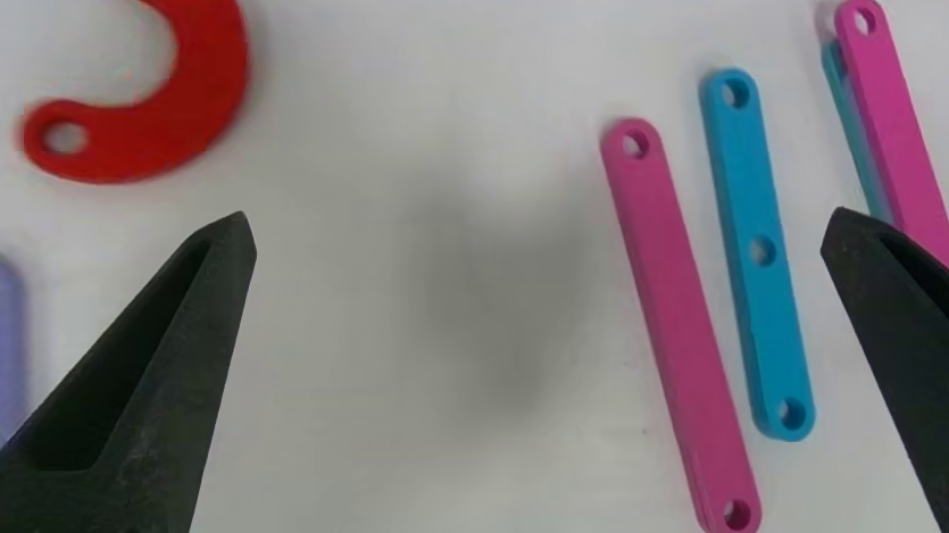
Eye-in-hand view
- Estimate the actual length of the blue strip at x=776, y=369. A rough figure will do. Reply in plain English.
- That's around 11 centimeters.
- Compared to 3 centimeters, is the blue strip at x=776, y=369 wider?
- no
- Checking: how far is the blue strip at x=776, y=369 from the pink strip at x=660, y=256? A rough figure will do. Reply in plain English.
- Approximately 5 centimeters.
